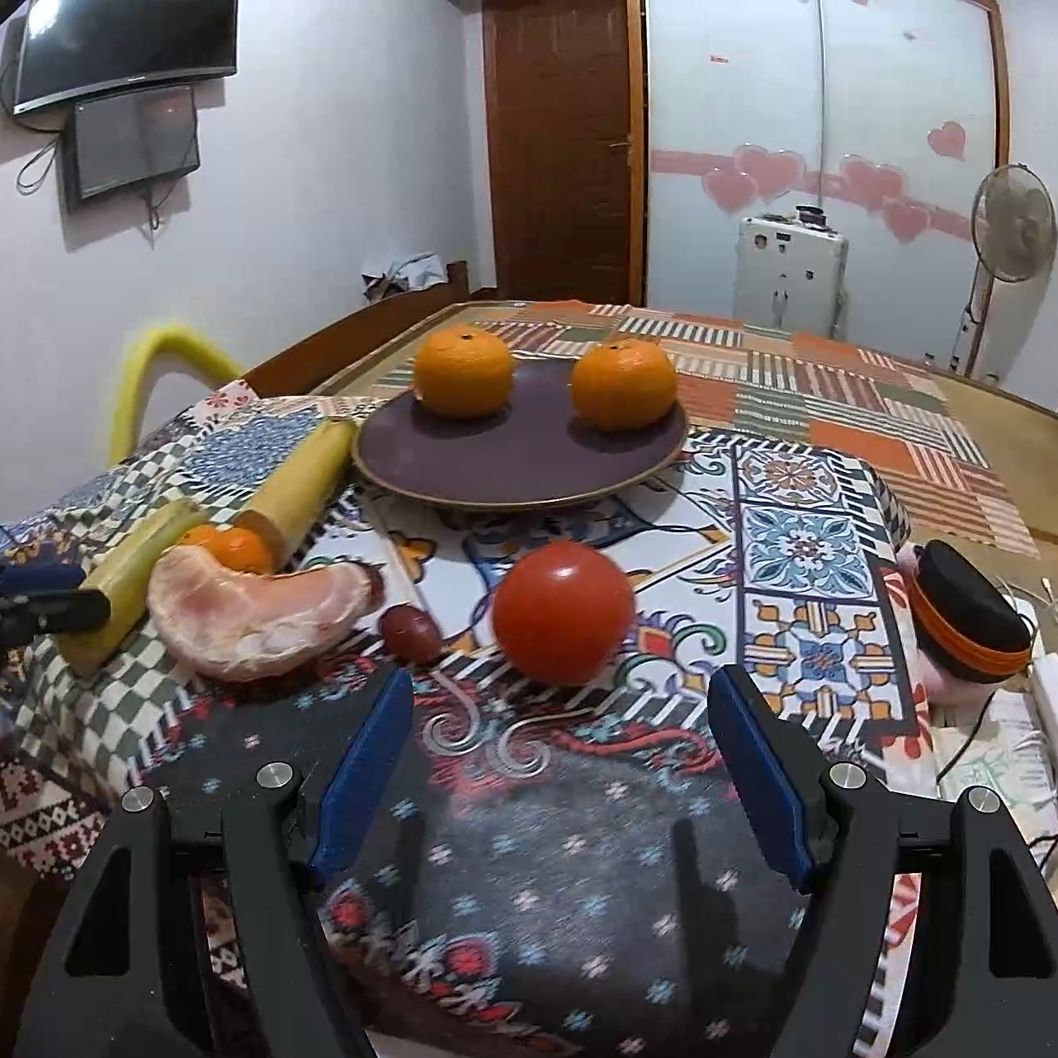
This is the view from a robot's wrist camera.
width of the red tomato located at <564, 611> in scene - 4.3 cm.
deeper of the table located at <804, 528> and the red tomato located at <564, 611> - The table.
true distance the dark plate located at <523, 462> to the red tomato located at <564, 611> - 14.7 cm.
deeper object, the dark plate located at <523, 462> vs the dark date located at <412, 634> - The dark plate.
